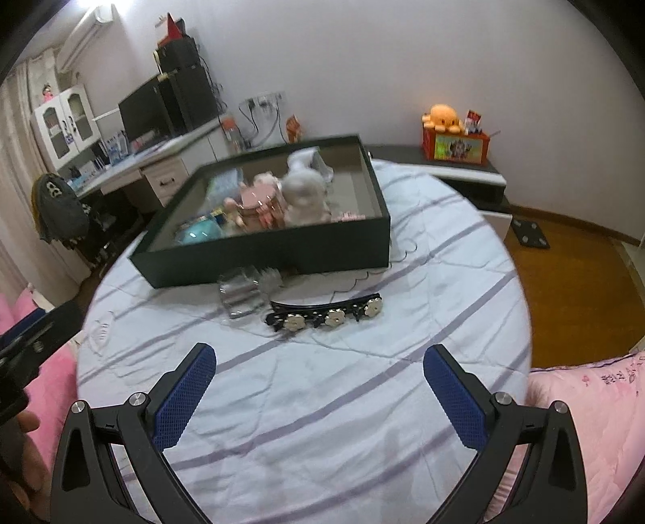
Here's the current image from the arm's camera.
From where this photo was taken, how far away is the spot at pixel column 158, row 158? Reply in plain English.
From the viewpoint of this photo, the spot at pixel column 158, row 158 is 91.6 centimeters away.
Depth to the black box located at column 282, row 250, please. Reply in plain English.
The camera depth at the black box located at column 282, row 250 is 20.6 centimeters.
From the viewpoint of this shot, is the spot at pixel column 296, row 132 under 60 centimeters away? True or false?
False.
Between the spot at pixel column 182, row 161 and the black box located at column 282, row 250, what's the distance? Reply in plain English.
Between the spot at pixel column 182, row 161 and the black box located at column 282, row 250, the distance is 107.9 centimeters.
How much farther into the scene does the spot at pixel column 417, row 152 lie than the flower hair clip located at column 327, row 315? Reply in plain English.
With the flower hair clip located at column 327, row 315 set to zero depth, the spot at pixel column 417, row 152 sits at 90.9 centimeters.
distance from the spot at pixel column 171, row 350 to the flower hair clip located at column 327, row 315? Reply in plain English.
The distance separating the spot at pixel column 171, row 350 and the flower hair clip located at column 327, row 315 is roughly 14.7 centimeters.
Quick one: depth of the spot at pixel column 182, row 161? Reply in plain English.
The spot at pixel column 182, row 161 appears at a camera distance of 94.4 centimeters.
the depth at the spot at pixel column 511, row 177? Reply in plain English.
The spot at pixel column 511, row 177 appears at a camera distance of 109.4 centimeters.
